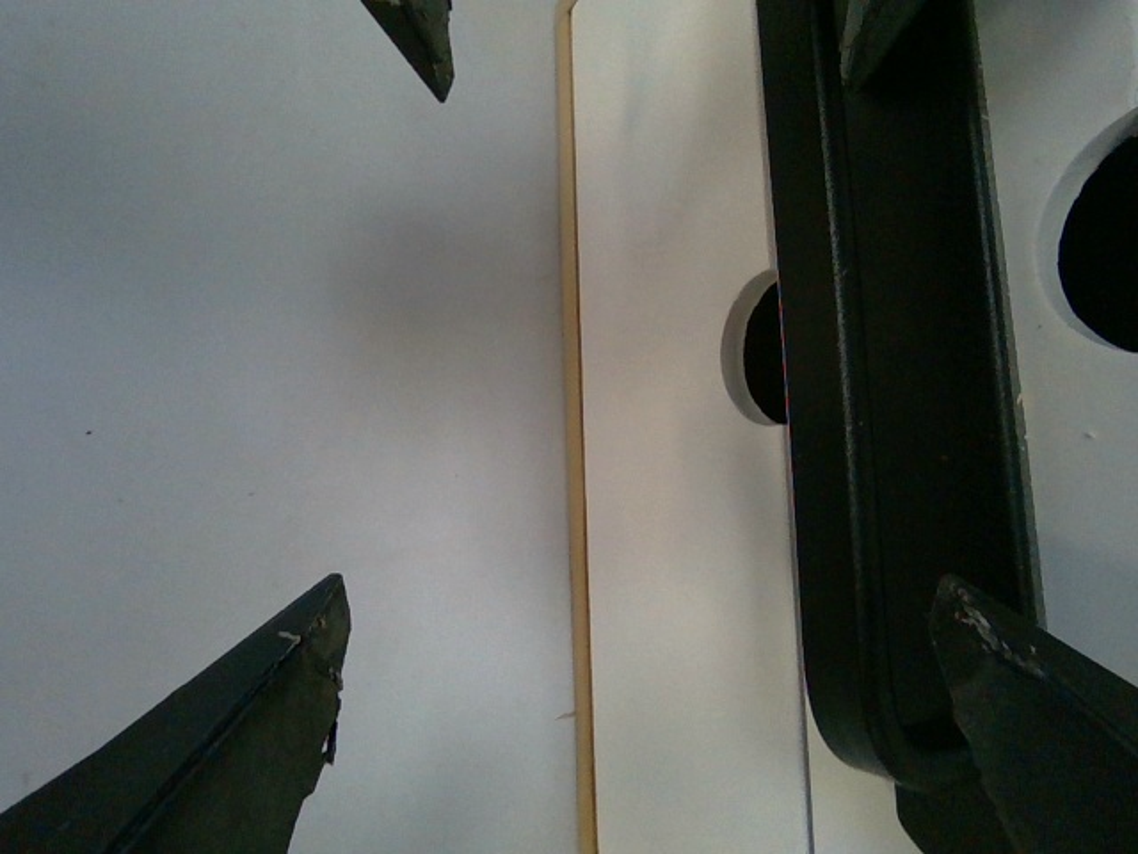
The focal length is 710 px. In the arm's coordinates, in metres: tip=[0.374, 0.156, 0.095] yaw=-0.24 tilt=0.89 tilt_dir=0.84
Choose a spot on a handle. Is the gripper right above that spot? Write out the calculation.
Handle: pixel (898, 356)
Spot straight below the gripper: (347, 595)
Error right in the picture: about 0.047 m
Error up in the picture: about 0.040 m
Picture right, in the arm's axes = (cos(yaw), sin(yaw)) = (cos(-0.24), sin(-0.24)) = (0.971, -0.238)
Picture up, in the arm's axes = (-sin(yaw), cos(yaw)) = (0.238, 0.971)
Move = error right * picture right + error up * picture up = 0.047 * (0.971, -0.238) + 0.040 * (0.238, 0.971) = (0.055, 0.028) m
Goal = tip + move = (0.374, 0.156) + (0.055, 0.028) = (0.429, 0.184) m
Length of the move = sqrt(0.055^2 + 0.028^2) = 0.062 m
Lined up (within 0.02 m)? 0.062 >= 0.02, so no
